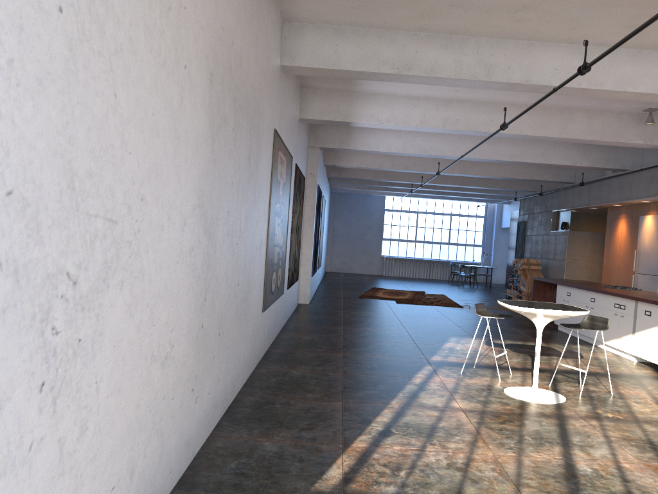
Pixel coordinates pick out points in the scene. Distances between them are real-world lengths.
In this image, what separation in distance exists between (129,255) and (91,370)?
50cm

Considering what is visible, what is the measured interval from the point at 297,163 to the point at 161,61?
7395 mm

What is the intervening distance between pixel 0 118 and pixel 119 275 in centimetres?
93

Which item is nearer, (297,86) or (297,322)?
(297,86)

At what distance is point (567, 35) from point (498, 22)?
34.7 inches

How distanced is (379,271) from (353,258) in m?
1.34

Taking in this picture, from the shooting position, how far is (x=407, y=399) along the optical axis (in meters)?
5.45

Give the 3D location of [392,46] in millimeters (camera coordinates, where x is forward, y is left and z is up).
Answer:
(6668, -463, 2491)

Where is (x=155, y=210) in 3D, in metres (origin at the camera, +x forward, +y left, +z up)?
(2.61, 0.91, 0.23)

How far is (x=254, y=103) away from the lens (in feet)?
16.7

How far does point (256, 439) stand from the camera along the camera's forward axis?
4.11 meters

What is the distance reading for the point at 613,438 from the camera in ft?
15.5

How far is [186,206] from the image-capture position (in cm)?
311

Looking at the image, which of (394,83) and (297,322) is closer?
(394,83)

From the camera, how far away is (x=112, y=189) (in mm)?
2118

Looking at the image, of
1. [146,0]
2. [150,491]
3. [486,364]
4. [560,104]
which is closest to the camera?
[146,0]

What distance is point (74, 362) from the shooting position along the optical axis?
190 centimetres

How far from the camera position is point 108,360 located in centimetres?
219

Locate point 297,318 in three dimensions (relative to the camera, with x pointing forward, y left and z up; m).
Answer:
(10.39, 1.01, -1.07)

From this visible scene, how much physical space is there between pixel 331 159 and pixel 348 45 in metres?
8.70

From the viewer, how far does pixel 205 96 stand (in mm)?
3373

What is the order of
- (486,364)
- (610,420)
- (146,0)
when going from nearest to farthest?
(146,0) < (610,420) < (486,364)

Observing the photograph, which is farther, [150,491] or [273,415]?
[273,415]
